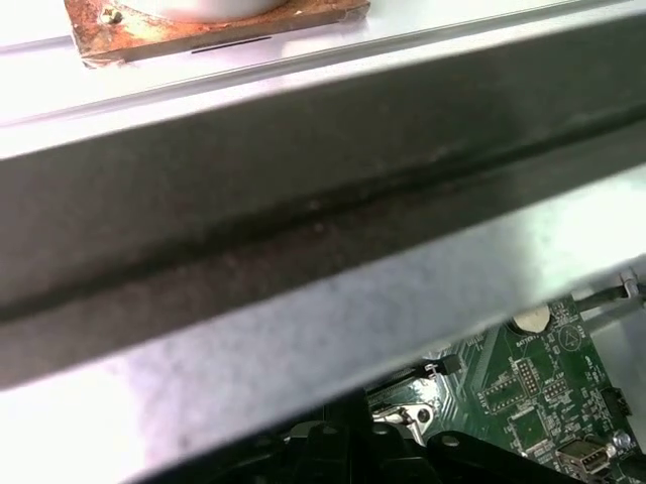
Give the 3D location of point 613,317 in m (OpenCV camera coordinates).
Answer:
(0.160, 0.039, 0.217)

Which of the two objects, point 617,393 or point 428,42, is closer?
point 617,393

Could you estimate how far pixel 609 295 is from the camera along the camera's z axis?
0.221 meters

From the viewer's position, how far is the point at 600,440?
0.592 ft

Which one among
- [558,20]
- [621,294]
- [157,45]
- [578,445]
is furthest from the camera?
[558,20]

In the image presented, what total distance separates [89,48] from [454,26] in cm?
20.4

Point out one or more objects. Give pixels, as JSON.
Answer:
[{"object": "case wall", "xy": [303, 232]}]

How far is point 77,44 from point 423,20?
0.190 m

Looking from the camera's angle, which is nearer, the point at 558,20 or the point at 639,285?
the point at 639,285

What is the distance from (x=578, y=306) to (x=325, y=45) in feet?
0.657

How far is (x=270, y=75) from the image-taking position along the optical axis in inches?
8.49

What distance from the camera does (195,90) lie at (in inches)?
8.09

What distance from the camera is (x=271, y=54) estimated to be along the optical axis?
0.217 metres

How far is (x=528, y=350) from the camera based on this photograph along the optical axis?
0.616ft

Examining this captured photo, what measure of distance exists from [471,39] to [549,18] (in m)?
0.062

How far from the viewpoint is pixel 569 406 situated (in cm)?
18.6

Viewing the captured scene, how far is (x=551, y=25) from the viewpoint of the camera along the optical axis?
256mm

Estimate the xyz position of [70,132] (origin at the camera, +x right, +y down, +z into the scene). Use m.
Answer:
(-0.120, -0.054, 0.189)
